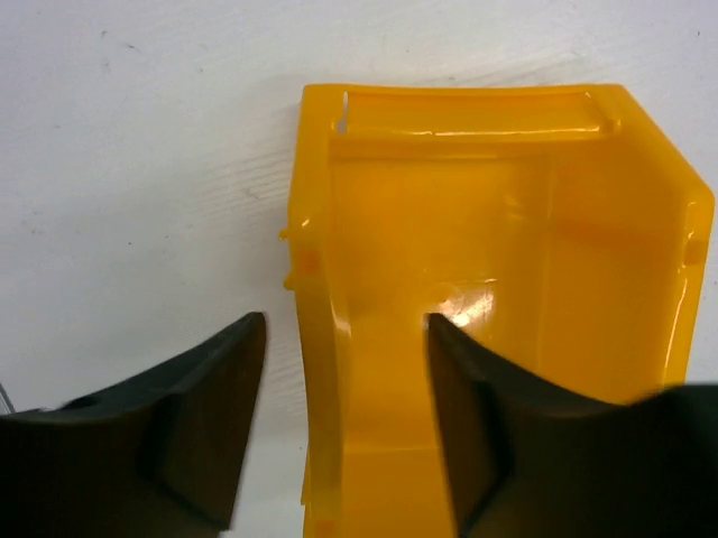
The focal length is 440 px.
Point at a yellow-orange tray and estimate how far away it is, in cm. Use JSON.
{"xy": [536, 215], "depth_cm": 20.4}
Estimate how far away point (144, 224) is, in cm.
20.0
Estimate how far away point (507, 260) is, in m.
0.210
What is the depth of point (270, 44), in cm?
18.7
